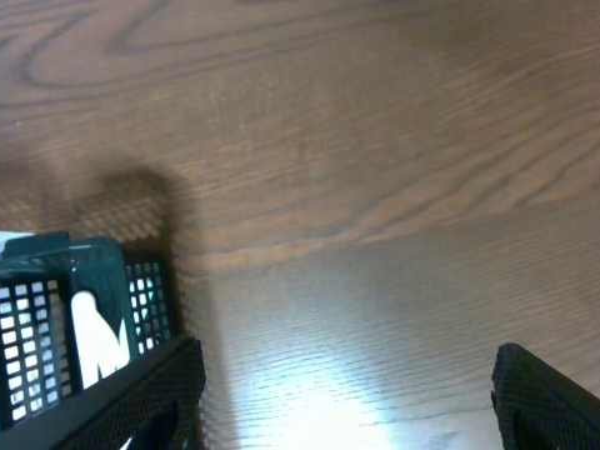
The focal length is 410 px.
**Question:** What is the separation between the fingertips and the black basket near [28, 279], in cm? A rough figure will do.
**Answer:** 38 centimeters

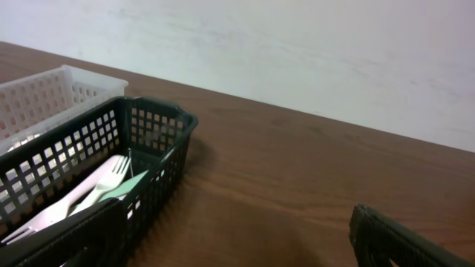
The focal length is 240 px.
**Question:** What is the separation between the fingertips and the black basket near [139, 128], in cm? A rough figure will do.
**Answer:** 30 centimeters

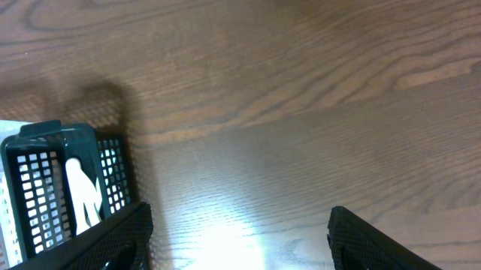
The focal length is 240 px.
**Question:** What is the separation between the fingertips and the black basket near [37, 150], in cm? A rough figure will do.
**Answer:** 38 centimeters

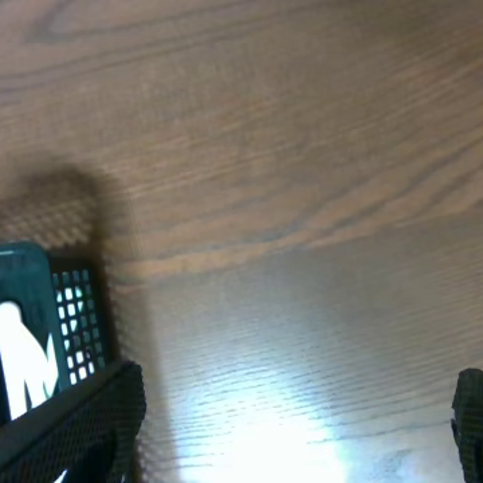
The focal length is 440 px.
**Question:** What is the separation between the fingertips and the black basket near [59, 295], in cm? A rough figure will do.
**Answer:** 28 centimeters

